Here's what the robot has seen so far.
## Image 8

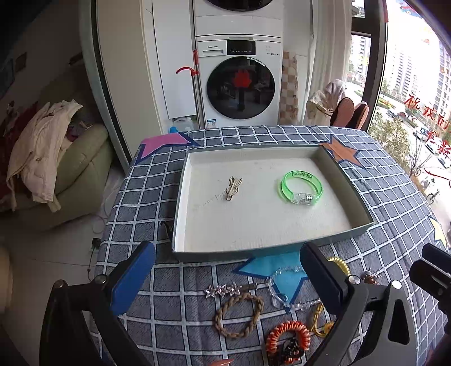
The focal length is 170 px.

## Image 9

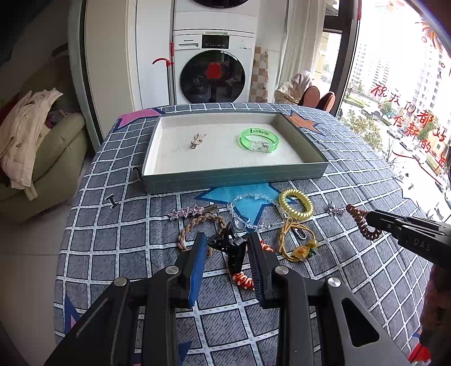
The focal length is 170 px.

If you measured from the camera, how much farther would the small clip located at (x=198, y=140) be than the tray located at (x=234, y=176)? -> ~3.5 inches.
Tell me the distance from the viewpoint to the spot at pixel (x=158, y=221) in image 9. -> ~8.0 inches.
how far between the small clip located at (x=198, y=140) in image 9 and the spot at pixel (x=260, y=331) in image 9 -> ~12.6 inches.
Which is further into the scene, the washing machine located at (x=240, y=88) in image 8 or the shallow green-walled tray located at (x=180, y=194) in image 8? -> The washing machine.
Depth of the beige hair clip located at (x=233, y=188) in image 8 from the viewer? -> ~11.7 inches.
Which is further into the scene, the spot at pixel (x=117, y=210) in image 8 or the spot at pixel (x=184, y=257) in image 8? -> The spot at pixel (x=117, y=210) in image 8.
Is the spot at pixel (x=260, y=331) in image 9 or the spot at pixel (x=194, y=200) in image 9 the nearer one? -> The spot at pixel (x=260, y=331) in image 9.
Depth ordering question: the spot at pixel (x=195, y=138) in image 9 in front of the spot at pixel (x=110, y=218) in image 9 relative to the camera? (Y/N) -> N.
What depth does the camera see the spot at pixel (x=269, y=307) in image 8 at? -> ~6.6 inches.
